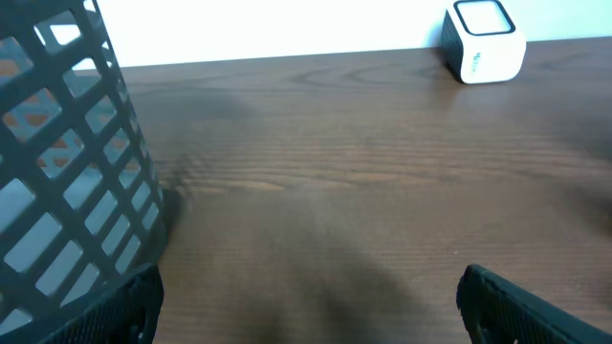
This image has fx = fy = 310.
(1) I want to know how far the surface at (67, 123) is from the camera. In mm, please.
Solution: About 152 mm.
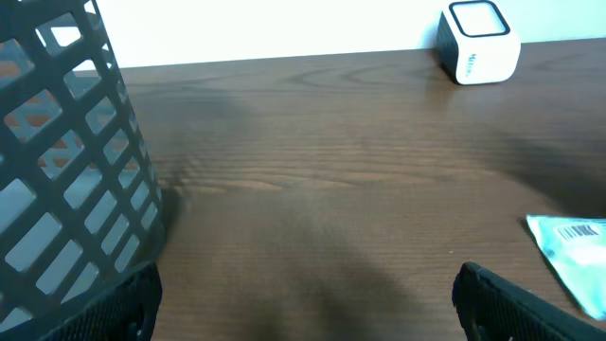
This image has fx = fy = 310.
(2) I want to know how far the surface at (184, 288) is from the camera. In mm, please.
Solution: About 243 mm.
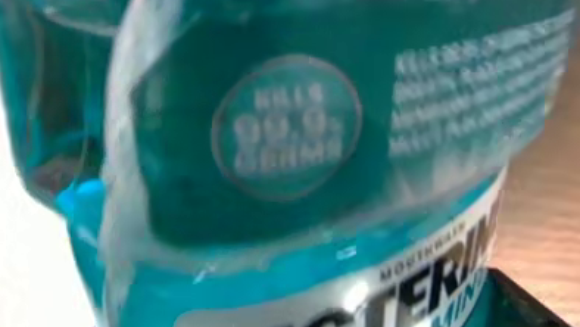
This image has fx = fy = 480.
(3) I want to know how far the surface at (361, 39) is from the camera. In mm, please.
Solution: About 87 mm.
